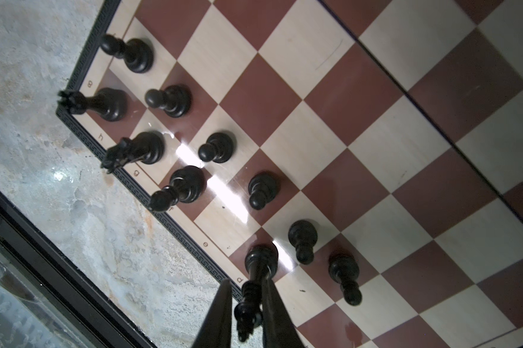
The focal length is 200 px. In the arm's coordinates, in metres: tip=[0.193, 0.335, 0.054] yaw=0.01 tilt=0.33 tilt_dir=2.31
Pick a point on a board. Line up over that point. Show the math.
Board: at (321, 116)
Spot straight below the gripper: (242, 290)
Offset right in the image ~ 0.034 m
Offset up in the image ~ 0.075 m
Image right, in the arm's axes = (cos(yaw), sin(yaw)) = (cos(0.01), sin(0.01)) = (1.000, 0.010)
Image up, in the arm's axes = (-sin(yaw), cos(yaw)) = (-0.010, 1.000)
Move = offset right * image right + offset up * image up = 0.034 * (1.000, 0.010) + 0.075 * (-0.010, 1.000) = (0.033, 0.075) m
Goal = tip + move = (0.193, 0.335) + (0.033, 0.075) = (0.226, 0.410) m
Distance to move = sqrt(0.033**2 + 0.075**2) = 0.082 m
Lined up before moving (within 0.02 m)? 0.082 >= 0.02, so no
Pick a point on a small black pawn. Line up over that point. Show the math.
Small black pawn: at (173, 99)
Spot straight below the gripper: (242, 290)
Offset right in the image ~ -0.039 m
Offset up in the image ~ 0.082 m
Image right, in the arm's axes = (cos(yaw), sin(yaw)) = (cos(0.01), sin(0.01)) = (1.000, 0.010)
Image up, in the arm's axes = (-sin(yaw), cos(yaw)) = (-0.010, 1.000)
Move = offset right * image right + offset up * image up = -0.039 * (1.000, 0.010) + 0.082 * (-0.010, 1.000) = (-0.040, 0.082) m
Goal = tip + move = (0.193, 0.335) + (-0.040, 0.082) = (0.153, 0.417) m
Distance to move = sqrt((-0.040)**2 + 0.082**2) = 0.091 m
Lined up before moving (within 0.02 m)? 0.091 >= 0.02, so no
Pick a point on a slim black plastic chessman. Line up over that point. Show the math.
Slim black plastic chessman: at (107, 103)
Spot straight below the gripper: (242, 290)
Offset right in the image ~ -0.080 m
Offset up in the image ~ 0.083 m
Image right, in the arm's axes = (cos(yaw), sin(yaw)) = (cos(0.01), sin(0.01)) = (1.000, 0.010)
Image up, in the arm's axes = (-sin(yaw), cos(yaw)) = (-0.010, 1.000)
Move = offset right * image right + offset up * image up = -0.080 * (1.000, 0.010) + 0.083 * (-0.010, 1.000) = (-0.081, 0.082) m
Goal = tip + move = (0.193, 0.335) + (-0.081, 0.082) = (0.112, 0.417) m
Distance to move = sqrt((-0.081)**2 + 0.082**2) = 0.115 m
Lined up before moving (within 0.02 m)? 0.115 >= 0.02, so no
